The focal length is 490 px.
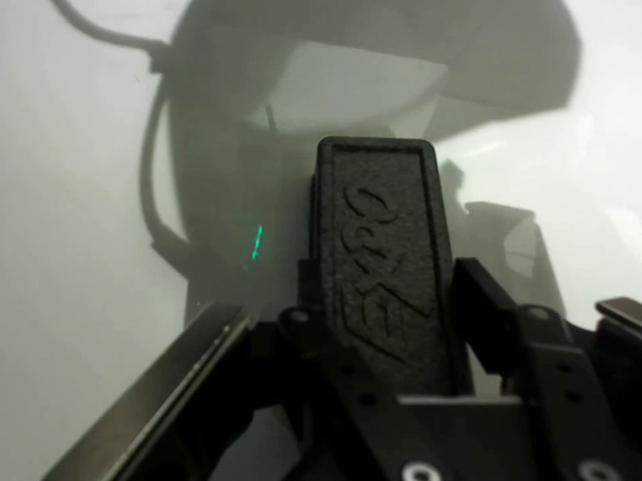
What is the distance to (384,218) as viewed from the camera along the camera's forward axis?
0.178 m

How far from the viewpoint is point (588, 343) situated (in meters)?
0.124

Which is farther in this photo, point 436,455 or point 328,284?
point 328,284

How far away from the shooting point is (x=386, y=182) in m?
0.187

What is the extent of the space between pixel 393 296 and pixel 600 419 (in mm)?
84

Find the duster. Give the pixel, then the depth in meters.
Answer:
(384, 244), 0.172 meters

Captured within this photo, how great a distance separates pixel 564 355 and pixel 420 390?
0.186ft

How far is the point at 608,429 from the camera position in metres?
0.080

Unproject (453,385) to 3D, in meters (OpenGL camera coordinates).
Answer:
(0.040, -0.044, -0.151)

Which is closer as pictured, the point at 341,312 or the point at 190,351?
the point at 190,351

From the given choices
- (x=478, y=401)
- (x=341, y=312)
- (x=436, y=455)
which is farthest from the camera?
(x=341, y=312)

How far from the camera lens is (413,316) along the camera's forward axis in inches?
6.30

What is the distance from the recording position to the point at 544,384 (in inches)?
3.65

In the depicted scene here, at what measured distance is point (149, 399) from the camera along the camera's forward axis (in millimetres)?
91

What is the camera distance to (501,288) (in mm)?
144

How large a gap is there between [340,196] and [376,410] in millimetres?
109

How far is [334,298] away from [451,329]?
39 mm

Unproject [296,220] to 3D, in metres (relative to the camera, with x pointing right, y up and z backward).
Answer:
(-0.011, 0.009, -0.228)
